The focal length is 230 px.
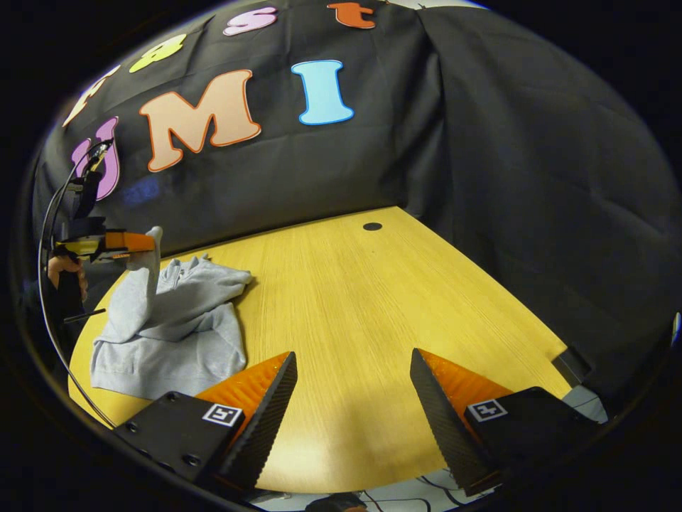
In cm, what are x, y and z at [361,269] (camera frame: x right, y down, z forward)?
(4.1, 3.2, 46.4)

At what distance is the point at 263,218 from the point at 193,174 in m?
0.29

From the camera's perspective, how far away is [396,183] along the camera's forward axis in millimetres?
730

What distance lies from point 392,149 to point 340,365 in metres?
0.71

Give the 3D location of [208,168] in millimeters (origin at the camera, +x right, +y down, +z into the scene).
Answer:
(-400, -299, 554)

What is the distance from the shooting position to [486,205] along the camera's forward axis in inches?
25.73

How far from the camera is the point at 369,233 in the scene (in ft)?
2.00

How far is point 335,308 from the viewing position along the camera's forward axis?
37.2 cm

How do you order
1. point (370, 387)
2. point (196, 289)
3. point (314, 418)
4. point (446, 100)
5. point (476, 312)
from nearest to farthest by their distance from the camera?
point (314, 418)
point (370, 387)
point (476, 312)
point (196, 289)
point (446, 100)

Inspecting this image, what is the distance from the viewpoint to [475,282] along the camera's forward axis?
14.49 inches

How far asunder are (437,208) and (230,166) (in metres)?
0.74

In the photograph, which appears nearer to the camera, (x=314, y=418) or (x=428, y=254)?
(x=314, y=418)

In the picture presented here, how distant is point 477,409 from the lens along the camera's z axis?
0.06 metres

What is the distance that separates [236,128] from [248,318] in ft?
1.92

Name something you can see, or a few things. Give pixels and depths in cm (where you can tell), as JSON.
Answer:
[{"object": "sleeve", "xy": [135, 292]}, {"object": "sweatshirt", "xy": [174, 333], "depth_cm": 31.3}]

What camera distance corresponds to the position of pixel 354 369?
0.26 metres

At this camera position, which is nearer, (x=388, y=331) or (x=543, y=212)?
(x=388, y=331)

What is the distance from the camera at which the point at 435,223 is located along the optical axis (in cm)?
82.6
